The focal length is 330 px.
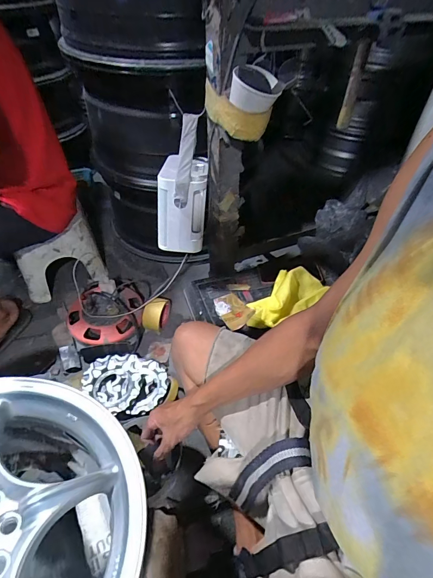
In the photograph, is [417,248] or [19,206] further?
[19,206]

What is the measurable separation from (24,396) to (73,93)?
1041 millimetres

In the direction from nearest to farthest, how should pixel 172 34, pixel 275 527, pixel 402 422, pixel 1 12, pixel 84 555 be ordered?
pixel 402 422 < pixel 275 527 < pixel 84 555 < pixel 172 34 < pixel 1 12

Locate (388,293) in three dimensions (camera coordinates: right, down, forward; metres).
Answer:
(0.140, 0.003, 0.264)

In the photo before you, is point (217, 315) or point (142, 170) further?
point (142, 170)

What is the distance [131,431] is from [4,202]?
56.1 cm

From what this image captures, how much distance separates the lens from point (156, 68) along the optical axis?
0.70 meters

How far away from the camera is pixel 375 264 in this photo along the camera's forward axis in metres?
0.30

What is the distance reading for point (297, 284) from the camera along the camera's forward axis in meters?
0.80

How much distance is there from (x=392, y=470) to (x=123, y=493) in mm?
346

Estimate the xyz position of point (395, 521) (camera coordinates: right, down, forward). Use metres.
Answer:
(0.120, 0.156, 0.218)

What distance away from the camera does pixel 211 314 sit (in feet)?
2.47

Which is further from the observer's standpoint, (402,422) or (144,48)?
(144,48)

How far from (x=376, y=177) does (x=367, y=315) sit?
1.04m

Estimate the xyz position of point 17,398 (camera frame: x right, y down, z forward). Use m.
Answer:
(-0.304, 0.167, 0.498)

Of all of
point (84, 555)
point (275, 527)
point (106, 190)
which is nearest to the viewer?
point (275, 527)

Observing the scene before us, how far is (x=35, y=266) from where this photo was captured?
91.7 cm

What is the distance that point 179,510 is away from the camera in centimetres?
65.2

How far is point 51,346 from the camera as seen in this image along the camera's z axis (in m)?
0.93

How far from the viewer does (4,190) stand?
27.36 inches

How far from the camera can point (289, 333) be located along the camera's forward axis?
1.525ft

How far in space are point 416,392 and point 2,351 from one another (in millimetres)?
963

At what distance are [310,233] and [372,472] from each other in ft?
2.48
